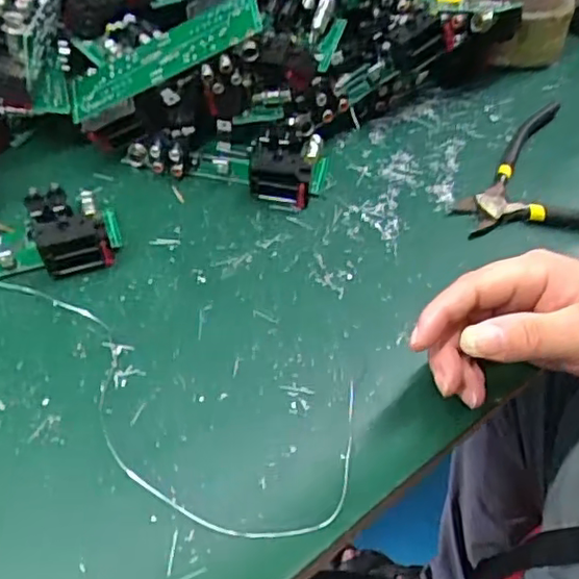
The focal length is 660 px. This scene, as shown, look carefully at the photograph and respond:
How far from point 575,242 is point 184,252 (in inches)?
10.24

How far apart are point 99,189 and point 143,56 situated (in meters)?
0.094

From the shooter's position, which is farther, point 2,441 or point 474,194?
point 474,194

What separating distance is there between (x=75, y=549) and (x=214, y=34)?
31.4 centimetres

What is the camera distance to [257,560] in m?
0.302

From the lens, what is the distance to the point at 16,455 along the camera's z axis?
336mm

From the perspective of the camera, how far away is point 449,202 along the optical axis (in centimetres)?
46.1

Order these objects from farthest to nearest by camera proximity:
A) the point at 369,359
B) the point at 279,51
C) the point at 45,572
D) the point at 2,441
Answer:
the point at 279,51
the point at 369,359
the point at 2,441
the point at 45,572

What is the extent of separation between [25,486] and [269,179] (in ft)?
0.784

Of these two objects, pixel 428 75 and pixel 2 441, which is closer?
pixel 2 441

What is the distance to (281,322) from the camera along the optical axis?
39.2 cm

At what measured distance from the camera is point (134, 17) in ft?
1.629

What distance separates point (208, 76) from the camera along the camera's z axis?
43.1 centimetres

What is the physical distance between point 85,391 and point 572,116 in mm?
418

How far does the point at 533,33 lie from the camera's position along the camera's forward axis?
539 mm

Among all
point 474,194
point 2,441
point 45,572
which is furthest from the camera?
point 474,194

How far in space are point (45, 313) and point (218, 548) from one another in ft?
0.580

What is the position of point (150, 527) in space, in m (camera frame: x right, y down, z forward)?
(-0.067, 0.115, 0.313)

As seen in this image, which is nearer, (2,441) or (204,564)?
(204,564)

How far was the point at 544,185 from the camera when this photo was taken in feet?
1.530

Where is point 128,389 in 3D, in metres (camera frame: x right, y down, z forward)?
(-0.089, 0.056, 0.362)

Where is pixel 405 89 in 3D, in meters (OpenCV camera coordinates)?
(0.091, -0.158, 0.526)

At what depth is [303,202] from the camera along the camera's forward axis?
0.449 metres
